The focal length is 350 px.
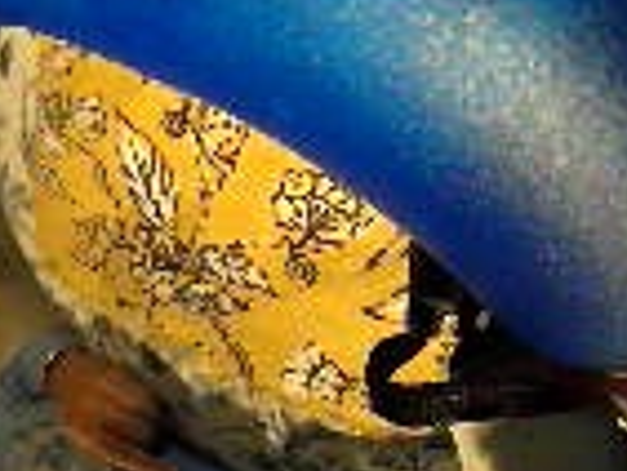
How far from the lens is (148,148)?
0.650 feet

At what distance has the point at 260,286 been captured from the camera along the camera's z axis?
8.23 inches

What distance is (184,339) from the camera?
0.24 meters

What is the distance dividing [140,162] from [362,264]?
153 millimetres

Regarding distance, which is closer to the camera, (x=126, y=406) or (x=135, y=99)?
(x=135, y=99)

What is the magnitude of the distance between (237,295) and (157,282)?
0.214ft

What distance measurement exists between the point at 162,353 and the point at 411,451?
0.657 ft

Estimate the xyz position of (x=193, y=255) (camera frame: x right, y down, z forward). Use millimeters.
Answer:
(-77, 14, 216)

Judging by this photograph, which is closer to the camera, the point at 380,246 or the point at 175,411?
the point at 380,246

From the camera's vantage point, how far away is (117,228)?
227mm

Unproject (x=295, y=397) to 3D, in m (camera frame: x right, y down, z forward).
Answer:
(-0.009, 0.113, 0.231)

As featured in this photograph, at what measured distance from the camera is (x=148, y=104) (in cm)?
18.7

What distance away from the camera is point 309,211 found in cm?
18.6

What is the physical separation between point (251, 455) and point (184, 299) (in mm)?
158

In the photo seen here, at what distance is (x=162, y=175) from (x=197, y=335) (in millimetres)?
118

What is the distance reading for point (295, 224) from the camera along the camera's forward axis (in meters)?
0.19

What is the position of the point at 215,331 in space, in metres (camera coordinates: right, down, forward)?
(-0.065, 0.068, 0.231)

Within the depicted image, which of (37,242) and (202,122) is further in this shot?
(37,242)

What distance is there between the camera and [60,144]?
0.22m

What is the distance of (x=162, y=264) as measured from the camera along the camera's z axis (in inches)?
8.88
